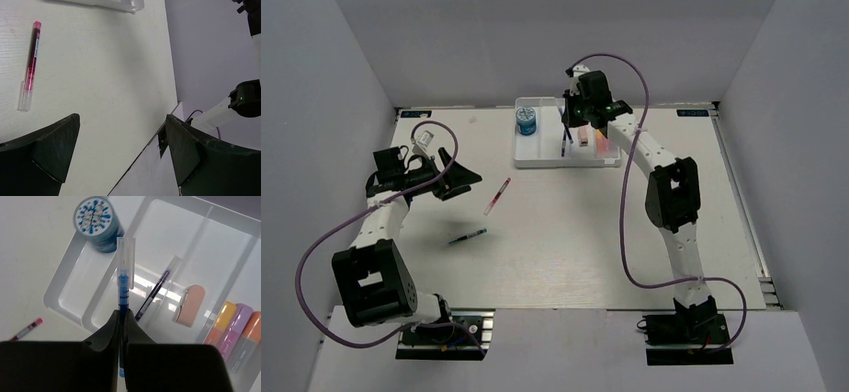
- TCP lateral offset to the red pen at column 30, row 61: 144 millimetres left
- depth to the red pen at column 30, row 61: 244 millimetres
